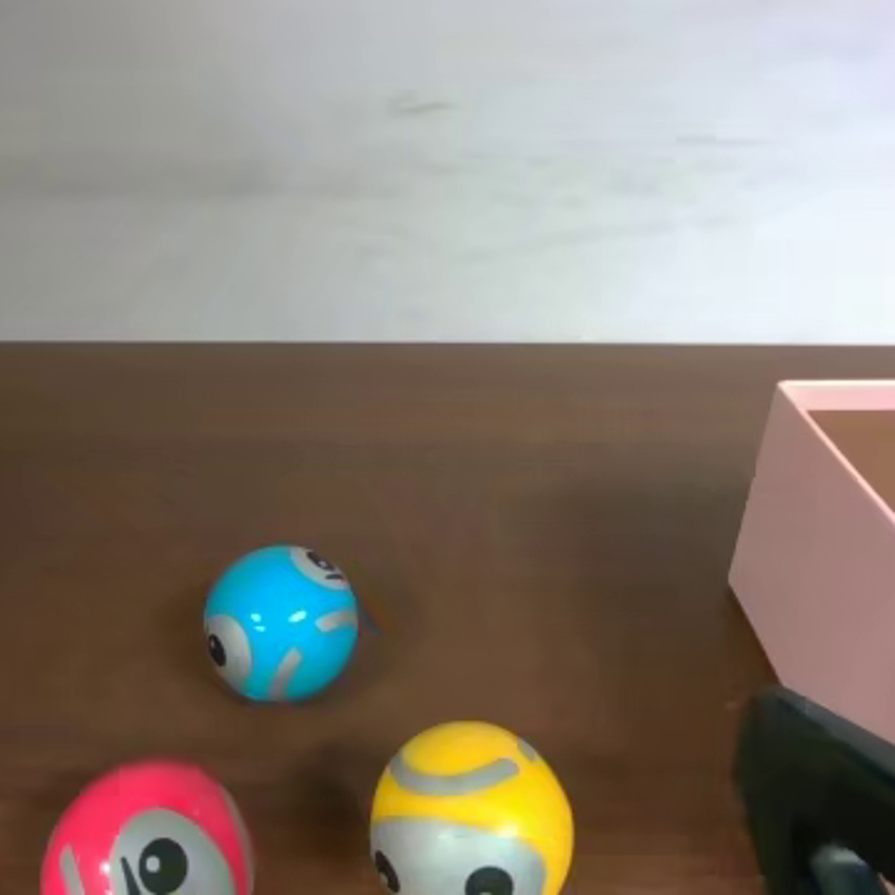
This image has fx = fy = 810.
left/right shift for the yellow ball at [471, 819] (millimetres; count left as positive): -30
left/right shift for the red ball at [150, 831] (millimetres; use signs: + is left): +54
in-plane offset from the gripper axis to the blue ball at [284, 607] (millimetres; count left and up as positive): +27, -109
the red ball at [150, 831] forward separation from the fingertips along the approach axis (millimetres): 73
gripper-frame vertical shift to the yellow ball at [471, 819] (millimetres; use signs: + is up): -111
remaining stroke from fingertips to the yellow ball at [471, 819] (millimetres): 79
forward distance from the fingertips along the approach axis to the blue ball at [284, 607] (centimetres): 16.8
